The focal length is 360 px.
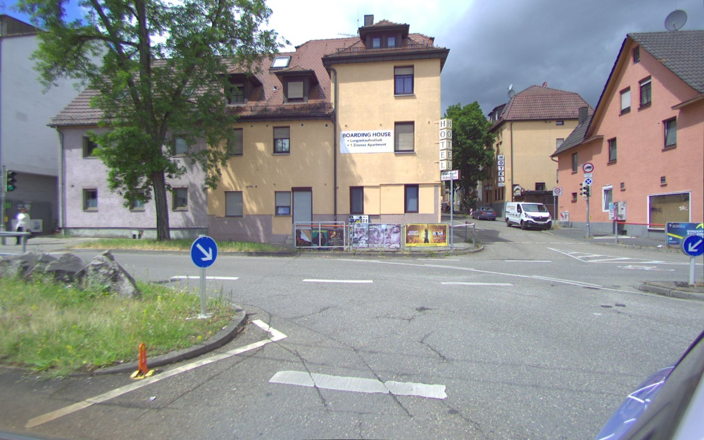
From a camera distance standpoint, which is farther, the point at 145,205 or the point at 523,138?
the point at 523,138

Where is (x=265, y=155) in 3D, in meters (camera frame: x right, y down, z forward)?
(-3.95, -2.81, 17.61)

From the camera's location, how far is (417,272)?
914 cm

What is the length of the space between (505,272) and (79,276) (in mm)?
8732

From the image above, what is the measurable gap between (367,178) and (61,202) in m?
16.0

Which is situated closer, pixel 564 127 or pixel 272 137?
pixel 272 137

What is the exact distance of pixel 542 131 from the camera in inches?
1580

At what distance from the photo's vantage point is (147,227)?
18487mm

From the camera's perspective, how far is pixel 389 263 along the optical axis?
35.6 feet

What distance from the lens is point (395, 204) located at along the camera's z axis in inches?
667

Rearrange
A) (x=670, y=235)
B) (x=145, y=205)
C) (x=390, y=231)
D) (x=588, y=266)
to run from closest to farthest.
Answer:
(x=588, y=266) → (x=390, y=231) → (x=670, y=235) → (x=145, y=205)

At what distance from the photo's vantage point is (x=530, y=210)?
26.0 m

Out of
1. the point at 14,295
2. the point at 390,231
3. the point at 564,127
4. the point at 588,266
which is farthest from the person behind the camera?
the point at 564,127

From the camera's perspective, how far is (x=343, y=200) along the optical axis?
17177 millimetres

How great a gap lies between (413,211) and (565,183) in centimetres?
1849

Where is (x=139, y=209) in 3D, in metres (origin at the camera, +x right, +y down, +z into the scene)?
(-10.52, -0.33, 18.42)

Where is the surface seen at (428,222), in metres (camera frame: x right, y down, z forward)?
(3.74, 0.28, 16.77)

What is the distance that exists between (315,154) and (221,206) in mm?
5295

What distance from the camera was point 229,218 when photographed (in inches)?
704

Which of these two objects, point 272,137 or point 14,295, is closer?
point 14,295

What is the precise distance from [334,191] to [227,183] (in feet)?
17.6

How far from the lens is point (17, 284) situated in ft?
19.4

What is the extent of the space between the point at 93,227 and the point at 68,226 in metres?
1.39
